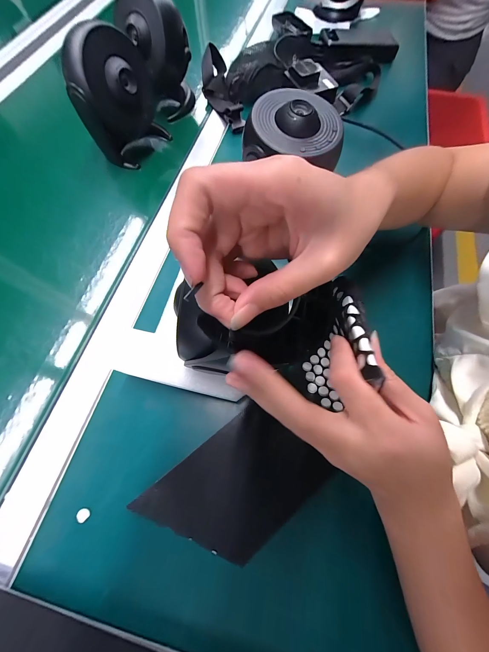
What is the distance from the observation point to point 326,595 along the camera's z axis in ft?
0.734

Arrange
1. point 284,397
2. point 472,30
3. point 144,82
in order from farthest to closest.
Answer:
point 472,30 → point 144,82 → point 284,397

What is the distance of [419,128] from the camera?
2.804 ft

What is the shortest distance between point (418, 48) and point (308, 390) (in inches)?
43.68

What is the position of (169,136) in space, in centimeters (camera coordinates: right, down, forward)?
(-13.1, -33.3, 41.8)

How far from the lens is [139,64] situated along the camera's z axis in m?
0.341

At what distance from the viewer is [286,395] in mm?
122

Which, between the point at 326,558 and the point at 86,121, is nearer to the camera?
the point at 326,558

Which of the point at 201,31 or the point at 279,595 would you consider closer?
the point at 279,595

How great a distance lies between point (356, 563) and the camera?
0.793ft

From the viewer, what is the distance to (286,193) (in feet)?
0.311

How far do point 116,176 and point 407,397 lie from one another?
533 mm

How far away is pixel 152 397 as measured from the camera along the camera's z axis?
0.269 m

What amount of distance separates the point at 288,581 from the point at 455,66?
55.93 inches

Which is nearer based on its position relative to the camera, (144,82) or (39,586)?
(39,586)

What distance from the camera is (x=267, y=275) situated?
12.0cm

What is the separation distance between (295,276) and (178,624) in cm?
28.8

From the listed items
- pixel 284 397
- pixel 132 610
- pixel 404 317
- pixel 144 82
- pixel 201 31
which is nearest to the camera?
pixel 284 397

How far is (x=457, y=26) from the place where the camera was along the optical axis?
2.415 feet

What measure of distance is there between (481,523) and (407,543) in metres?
0.071

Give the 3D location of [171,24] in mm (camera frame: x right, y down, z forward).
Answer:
(-111, -456, 360)

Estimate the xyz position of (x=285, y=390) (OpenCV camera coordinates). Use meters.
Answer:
(0.021, 0.034, 0.123)

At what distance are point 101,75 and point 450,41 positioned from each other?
111.2 centimetres
